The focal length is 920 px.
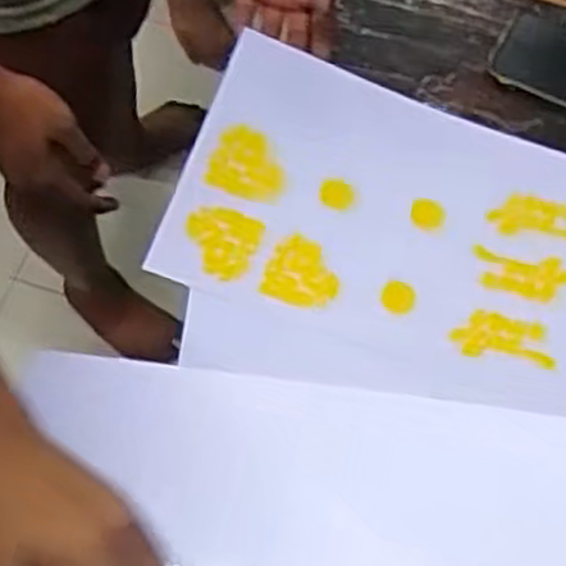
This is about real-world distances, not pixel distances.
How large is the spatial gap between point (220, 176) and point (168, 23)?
3.717ft

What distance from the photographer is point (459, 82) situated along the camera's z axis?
776mm

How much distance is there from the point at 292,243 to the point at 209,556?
11.65 inches

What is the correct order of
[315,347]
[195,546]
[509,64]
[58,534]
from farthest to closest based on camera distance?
1. [509,64]
2. [315,347]
3. [195,546]
4. [58,534]

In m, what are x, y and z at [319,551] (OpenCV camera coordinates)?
(0.019, 0.141, 0.476)

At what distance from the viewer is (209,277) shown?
2.266 feet

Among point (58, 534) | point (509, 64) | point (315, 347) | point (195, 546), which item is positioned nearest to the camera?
point (58, 534)

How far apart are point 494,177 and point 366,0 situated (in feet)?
0.672

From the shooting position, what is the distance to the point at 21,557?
0.369m

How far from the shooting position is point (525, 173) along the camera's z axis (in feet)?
2.431

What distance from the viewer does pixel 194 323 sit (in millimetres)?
695

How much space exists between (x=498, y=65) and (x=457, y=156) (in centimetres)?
9.9

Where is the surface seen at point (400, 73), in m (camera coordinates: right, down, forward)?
(0.097, -0.172, 0.777)

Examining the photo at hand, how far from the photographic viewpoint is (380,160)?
2.397 feet

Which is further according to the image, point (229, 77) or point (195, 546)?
point (229, 77)

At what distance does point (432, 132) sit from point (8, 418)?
456 mm

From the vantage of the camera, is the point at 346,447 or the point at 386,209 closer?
the point at 346,447

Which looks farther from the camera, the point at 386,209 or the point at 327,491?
the point at 386,209

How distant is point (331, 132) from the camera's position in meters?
0.735

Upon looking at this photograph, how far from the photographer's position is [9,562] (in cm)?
36.9

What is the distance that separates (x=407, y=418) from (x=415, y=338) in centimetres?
19.0

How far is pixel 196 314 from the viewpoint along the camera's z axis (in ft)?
2.270

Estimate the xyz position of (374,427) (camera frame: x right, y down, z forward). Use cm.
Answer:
(4.9, 7.8, 49.3)
